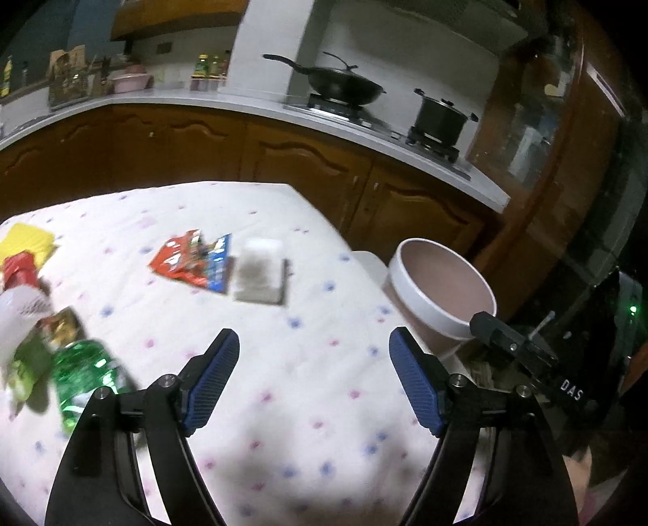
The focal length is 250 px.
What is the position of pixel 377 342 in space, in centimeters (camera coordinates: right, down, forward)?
(7.1, 8.2, 25.6)

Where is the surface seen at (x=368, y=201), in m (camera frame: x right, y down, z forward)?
(0.191, -0.220, 0.809)

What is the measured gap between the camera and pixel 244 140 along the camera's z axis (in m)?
0.79

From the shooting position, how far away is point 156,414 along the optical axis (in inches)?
2.16

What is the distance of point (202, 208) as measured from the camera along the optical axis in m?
0.36

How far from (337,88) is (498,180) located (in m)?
0.77

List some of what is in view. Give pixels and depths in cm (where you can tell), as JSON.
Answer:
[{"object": "white trash bin", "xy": [442, 300]}, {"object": "dotted tablecloth", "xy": [284, 384], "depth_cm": 19.8}, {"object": "red-capped white bottle", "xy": [20, 291]}, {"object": "wok", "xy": [344, 87], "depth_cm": 78.1}, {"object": "pot", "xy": [442, 117], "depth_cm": 75.0}, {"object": "green plastic bottle", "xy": [81, 376]}]

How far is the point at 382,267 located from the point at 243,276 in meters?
0.58

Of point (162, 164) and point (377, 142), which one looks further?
point (162, 164)

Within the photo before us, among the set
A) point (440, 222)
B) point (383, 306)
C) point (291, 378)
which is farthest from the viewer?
point (440, 222)

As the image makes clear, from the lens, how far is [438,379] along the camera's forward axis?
7.4 centimetres

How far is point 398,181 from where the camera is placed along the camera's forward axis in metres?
0.74

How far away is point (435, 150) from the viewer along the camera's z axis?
0.84 meters

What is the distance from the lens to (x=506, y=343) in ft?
0.40

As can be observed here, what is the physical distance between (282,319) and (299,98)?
106.6 cm

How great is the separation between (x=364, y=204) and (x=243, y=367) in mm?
728

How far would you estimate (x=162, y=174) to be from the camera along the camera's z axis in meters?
0.94

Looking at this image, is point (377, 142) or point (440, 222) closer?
point (377, 142)
